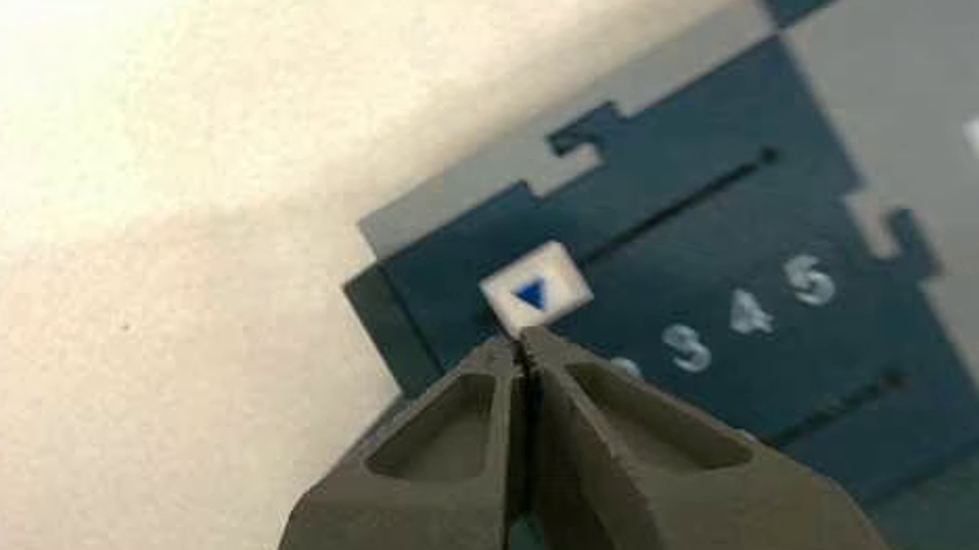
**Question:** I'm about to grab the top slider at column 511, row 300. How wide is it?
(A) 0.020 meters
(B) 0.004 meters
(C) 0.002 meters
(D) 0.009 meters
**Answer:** (A) 0.020 meters

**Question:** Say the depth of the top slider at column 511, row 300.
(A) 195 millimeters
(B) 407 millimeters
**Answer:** (A) 195 millimeters

